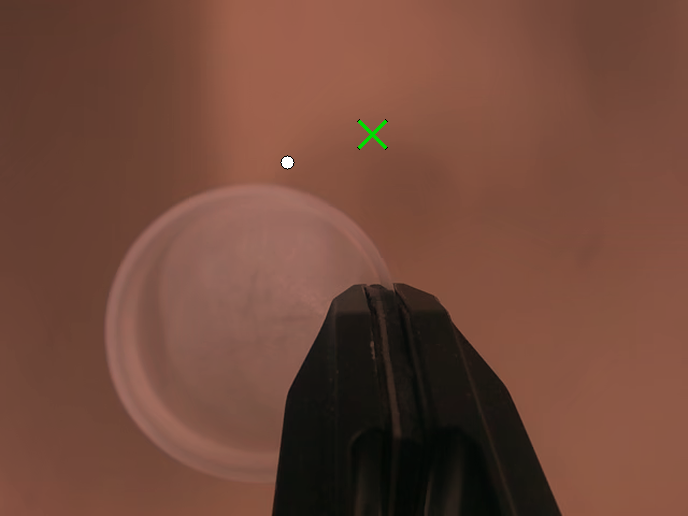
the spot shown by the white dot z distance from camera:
125 millimeters
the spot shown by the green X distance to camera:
127 millimeters
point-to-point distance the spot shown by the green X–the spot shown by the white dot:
27 millimeters
